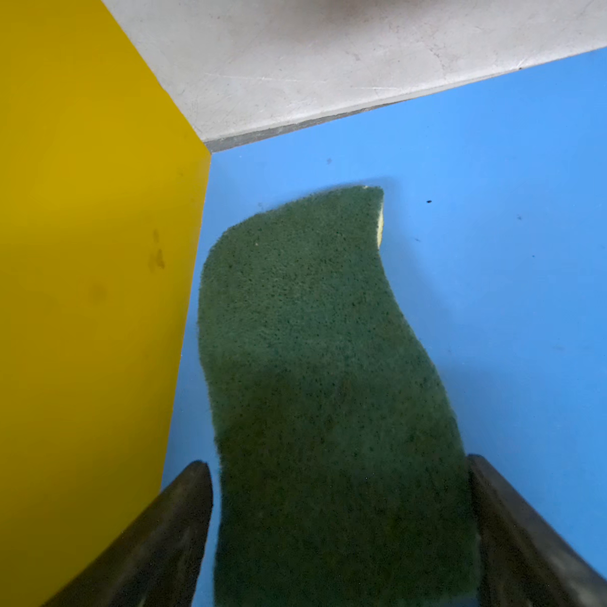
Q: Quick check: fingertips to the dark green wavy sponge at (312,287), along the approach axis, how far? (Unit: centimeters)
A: 4.3 centimeters
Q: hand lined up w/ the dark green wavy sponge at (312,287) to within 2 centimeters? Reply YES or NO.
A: NO
